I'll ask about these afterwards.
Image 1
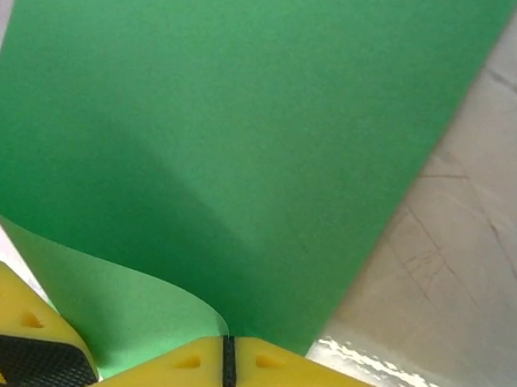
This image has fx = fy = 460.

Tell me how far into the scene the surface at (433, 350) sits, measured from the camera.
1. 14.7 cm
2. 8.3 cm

2. 8.3 cm

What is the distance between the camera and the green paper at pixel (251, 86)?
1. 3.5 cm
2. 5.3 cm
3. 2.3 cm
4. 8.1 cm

4. 8.1 cm

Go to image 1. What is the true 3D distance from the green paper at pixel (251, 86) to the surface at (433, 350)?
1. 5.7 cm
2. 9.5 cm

1. 5.7 cm

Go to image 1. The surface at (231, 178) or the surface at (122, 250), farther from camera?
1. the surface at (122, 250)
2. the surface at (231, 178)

1. the surface at (122, 250)

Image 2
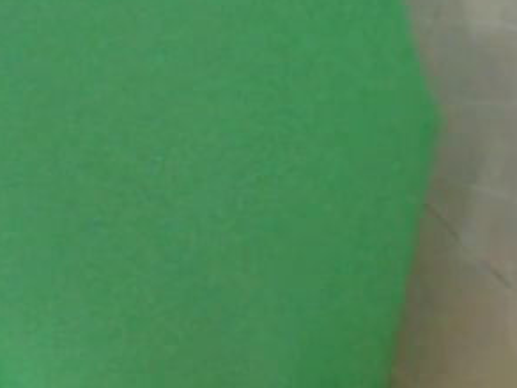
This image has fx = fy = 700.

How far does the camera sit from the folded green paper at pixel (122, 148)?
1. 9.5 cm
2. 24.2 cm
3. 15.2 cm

1. 9.5 cm

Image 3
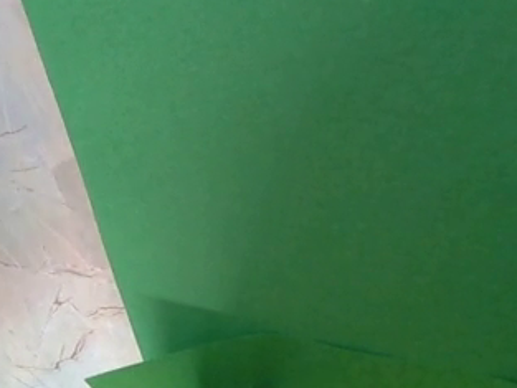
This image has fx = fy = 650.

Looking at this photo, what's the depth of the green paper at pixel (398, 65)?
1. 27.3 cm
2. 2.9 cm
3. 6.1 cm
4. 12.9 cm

3. 6.1 cm

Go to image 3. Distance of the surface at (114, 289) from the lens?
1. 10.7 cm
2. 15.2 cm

1. 10.7 cm

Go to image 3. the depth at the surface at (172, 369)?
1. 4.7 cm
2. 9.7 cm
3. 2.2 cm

2. 9.7 cm

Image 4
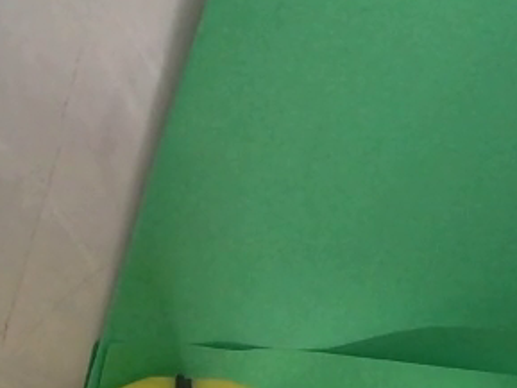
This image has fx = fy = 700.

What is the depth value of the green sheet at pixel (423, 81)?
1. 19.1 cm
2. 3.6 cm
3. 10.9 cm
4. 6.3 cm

3. 10.9 cm

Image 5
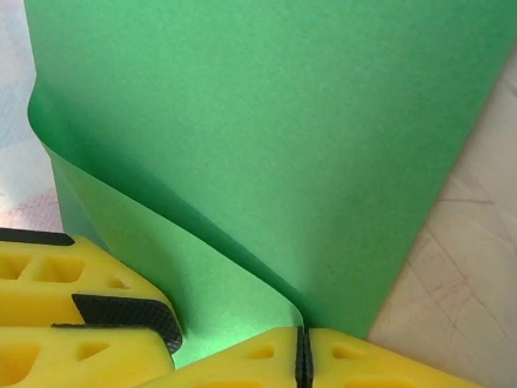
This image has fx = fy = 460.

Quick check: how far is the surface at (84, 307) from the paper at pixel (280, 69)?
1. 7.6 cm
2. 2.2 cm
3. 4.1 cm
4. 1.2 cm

1. 7.6 cm

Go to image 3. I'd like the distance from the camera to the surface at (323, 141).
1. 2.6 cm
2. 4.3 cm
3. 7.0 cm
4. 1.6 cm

3. 7.0 cm

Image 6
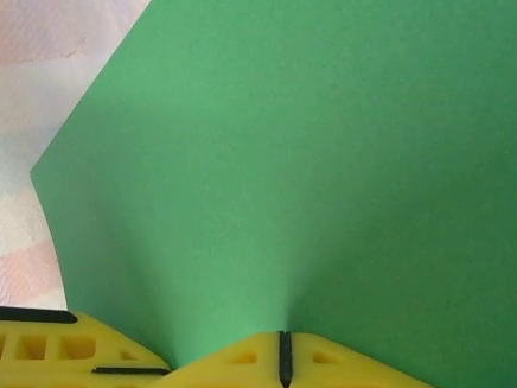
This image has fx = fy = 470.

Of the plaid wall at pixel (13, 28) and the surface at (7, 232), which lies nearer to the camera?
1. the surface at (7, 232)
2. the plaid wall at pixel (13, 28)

2. the plaid wall at pixel (13, 28)

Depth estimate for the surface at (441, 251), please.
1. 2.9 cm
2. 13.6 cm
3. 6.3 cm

3. 6.3 cm

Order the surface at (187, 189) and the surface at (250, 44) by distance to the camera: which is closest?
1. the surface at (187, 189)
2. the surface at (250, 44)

2. the surface at (250, 44)

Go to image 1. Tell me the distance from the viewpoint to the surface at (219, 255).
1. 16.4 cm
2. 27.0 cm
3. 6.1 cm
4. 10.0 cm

4. 10.0 cm

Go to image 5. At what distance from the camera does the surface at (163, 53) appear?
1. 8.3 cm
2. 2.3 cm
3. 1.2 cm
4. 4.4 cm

1. 8.3 cm

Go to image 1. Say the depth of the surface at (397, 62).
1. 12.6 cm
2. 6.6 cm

2. 6.6 cm

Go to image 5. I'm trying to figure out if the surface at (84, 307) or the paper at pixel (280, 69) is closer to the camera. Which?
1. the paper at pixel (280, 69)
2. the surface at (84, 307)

1. the paper at pixel (280, 69)

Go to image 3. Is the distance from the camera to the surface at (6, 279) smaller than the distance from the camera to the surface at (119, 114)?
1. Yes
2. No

2. No

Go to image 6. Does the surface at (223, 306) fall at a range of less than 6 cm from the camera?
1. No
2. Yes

1. No

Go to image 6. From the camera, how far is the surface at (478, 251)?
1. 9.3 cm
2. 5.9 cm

2. 5.9 cm

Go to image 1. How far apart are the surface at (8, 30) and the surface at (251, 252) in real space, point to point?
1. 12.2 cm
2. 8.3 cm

2. 8.3 cm

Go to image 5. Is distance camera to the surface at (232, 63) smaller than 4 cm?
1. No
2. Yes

1. No

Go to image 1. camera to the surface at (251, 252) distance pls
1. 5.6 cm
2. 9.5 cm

2. 9.5 cm

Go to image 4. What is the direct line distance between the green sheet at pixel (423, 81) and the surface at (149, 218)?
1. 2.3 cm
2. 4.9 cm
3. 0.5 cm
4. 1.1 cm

2. 4.9 cm

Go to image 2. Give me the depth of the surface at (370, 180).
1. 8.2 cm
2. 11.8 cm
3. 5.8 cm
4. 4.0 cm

1. 8.2 cm

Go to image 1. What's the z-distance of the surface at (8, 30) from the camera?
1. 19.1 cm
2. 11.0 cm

2. 11.0 cm

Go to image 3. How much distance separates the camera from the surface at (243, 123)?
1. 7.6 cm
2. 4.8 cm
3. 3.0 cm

1. 7.6 cm

